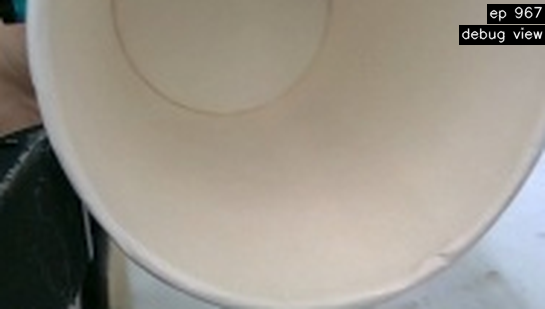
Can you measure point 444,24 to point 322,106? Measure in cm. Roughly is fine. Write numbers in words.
four centimetres
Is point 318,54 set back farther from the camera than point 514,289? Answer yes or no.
no
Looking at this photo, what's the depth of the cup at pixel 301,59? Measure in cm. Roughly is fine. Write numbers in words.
sixteen centimetres
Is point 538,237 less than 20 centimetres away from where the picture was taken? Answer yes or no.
no
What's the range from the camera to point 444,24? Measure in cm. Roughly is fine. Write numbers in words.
twelve centimetres
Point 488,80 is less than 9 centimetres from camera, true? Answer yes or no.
no
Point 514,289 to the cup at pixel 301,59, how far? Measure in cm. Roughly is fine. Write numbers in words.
twenty-five centimetres
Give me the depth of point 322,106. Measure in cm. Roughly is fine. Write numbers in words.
fifteen centimetres
